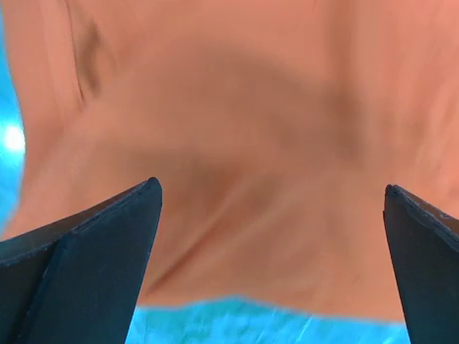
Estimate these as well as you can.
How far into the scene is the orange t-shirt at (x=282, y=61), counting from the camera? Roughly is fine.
21 centimeters
